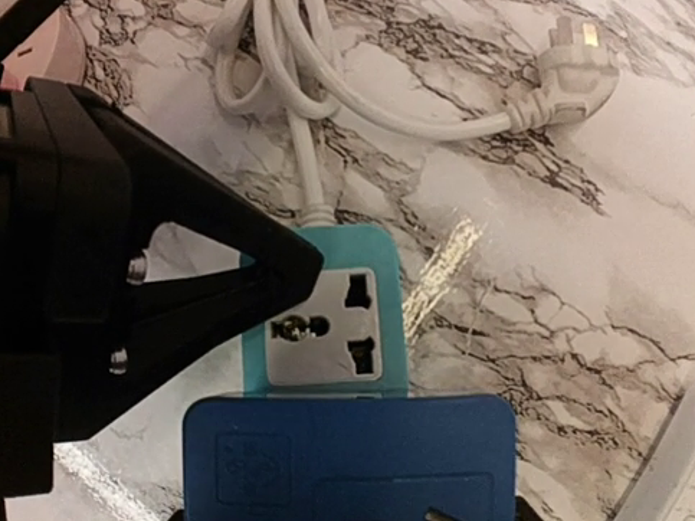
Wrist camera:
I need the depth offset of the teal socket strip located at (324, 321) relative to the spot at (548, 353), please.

-3.1 centimetres

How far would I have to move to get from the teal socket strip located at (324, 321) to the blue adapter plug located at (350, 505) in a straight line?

7.3 centimetres

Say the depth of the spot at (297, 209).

18.5 centimetres

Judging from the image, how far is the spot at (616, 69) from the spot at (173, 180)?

17.6 centimetres

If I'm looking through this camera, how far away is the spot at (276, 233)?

11.9 centimetres

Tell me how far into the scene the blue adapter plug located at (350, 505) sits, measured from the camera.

7.6 centimetres

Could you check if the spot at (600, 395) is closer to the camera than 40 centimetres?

yes

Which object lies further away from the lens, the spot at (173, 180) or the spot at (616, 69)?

the spot at (616, 69)

